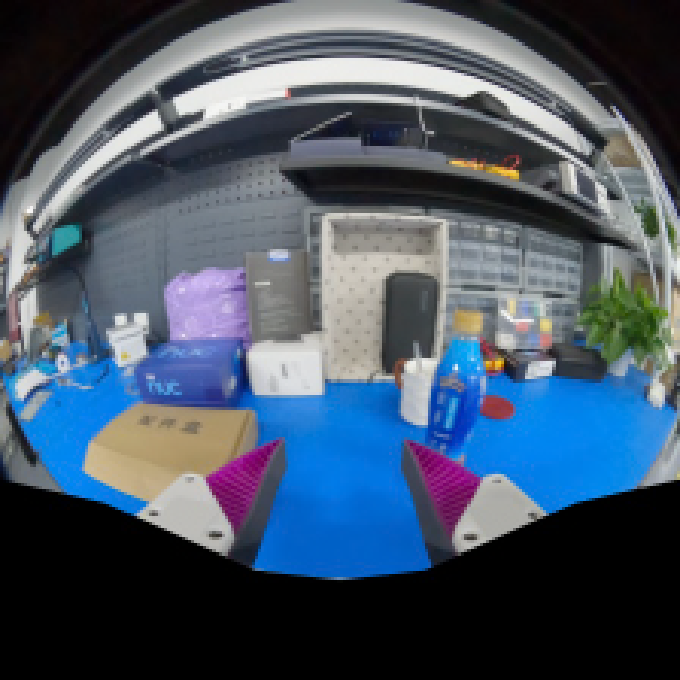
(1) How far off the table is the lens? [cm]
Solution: 26.5
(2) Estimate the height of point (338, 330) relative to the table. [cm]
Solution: 9.6
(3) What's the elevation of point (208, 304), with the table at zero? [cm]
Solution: 18.2
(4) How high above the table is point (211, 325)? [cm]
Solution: 13.3
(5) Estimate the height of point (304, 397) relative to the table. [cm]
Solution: 0.0
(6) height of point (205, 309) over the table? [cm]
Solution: 17.0
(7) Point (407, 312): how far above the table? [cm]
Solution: 15.7
